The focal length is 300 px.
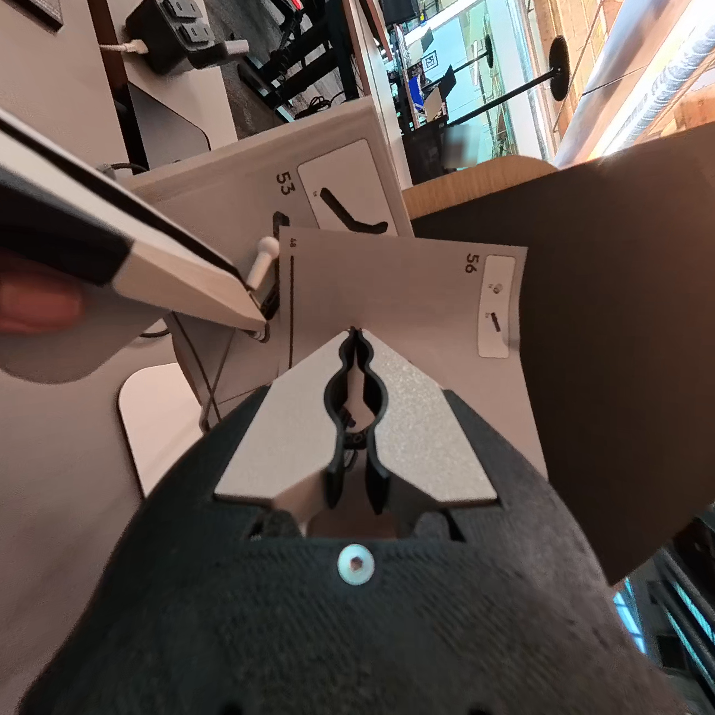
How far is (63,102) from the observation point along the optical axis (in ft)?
0.806

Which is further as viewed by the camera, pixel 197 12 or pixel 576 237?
pixel 197 12

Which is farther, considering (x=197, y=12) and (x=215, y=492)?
(x=197, y=12)

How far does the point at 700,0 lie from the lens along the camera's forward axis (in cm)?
216.3

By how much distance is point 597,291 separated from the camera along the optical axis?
18.4 cm

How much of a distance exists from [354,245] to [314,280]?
0.084 ft

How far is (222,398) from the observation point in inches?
5.84

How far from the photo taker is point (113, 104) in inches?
11.16

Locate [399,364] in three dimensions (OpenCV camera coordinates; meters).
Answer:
(0.015, 0.002, 0.106)

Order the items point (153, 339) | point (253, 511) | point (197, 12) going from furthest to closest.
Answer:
point (197, 12) → point (153, 339) → point (253, 511)

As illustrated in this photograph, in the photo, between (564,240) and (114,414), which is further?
(114,414)

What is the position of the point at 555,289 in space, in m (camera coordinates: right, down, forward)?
(0.117, -0.040, 0.177)

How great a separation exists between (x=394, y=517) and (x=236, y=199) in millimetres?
149

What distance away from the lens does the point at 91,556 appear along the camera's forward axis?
0.204 metres

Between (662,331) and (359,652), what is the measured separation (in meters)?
0.262

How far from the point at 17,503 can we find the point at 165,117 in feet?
1.272

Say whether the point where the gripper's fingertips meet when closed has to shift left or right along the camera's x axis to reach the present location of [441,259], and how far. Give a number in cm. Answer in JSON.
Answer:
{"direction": "right", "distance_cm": 4.2}

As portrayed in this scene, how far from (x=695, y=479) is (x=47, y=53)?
0.595m

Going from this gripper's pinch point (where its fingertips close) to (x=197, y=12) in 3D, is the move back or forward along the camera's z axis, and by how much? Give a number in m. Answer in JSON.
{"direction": "forward", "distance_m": 0.183}

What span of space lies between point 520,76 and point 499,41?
670 millimetres

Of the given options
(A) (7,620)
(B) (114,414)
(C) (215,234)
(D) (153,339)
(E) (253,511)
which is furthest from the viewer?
(D) (153,339)

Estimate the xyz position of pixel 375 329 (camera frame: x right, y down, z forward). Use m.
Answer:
(0.009, -0.014, 0.152)

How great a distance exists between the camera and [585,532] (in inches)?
7.76

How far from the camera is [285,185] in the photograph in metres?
0.143

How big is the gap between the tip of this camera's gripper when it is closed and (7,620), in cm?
25.3

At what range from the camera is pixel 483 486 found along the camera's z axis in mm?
66

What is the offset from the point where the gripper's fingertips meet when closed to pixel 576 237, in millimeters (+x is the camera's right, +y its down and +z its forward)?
(127, -55, 22)
